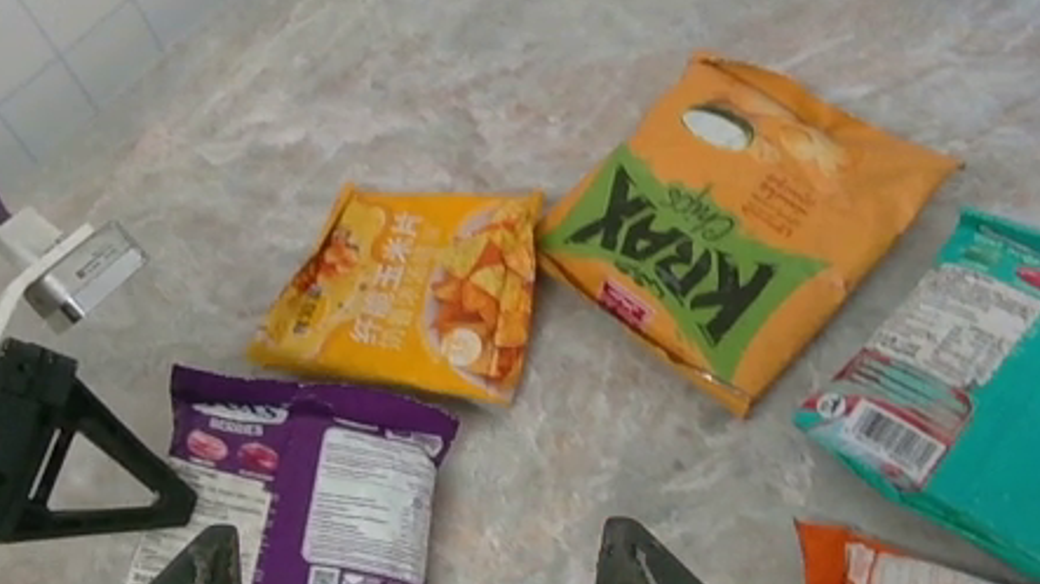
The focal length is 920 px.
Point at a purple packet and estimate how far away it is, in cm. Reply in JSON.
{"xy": [348, 456], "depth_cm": 42.0}
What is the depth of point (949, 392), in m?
0.375
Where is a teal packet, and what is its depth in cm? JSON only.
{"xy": [989, 409], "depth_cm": 36.7}
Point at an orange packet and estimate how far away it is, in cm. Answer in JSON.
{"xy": [409, 294], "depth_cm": 50.2}
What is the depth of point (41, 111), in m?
0.776
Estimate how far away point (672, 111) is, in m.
0.497
